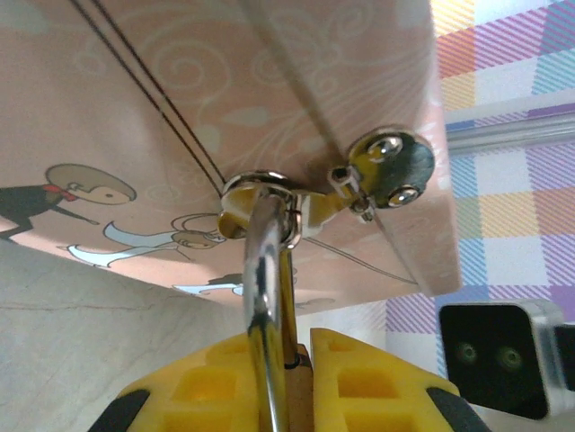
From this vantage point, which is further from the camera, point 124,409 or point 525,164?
point 525,164

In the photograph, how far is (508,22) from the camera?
50.0cm

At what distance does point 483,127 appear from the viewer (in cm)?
69.3

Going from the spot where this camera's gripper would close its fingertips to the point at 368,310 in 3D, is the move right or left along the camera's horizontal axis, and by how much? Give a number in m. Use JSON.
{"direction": "right", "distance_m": 0.122}

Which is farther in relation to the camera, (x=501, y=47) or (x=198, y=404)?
(x=501, y=47)

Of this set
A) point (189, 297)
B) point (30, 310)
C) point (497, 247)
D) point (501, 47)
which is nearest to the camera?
point (30, 310)

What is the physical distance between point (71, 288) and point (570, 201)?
2.477 feet

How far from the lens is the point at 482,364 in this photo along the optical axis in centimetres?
14.4

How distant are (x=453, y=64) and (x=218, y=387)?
0.647 m

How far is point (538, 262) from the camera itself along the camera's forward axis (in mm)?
591

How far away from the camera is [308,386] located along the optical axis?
7.1 cm

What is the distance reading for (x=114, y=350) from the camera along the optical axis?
0.134 metres

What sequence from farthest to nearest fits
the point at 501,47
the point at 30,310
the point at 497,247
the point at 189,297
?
1. the point at 497,247
2. the point at 501,47
3. the point at 189,297
4. the point at 30,310

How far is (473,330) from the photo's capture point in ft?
0.484

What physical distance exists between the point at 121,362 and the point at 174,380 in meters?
0.085

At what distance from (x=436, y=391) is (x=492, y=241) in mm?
674

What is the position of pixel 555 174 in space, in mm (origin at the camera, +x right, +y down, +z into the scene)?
(497, -78, 635)

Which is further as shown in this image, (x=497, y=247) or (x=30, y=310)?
(x=497, y=247)

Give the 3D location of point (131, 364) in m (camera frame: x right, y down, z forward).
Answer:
(-0.061, 0.059, 0.141)

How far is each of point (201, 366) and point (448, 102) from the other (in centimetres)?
70.7

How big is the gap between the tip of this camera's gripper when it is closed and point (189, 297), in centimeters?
9.3

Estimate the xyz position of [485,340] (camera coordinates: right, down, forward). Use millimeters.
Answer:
(84, 51, 144)

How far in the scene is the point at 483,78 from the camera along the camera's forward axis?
0.592 m

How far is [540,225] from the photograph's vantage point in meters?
0.612

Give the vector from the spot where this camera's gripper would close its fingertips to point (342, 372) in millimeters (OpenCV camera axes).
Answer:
(11, -5, -24)

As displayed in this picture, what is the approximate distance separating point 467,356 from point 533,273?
559 mm

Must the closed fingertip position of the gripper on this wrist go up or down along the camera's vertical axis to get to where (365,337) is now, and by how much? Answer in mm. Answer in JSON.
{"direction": "down", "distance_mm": 125}
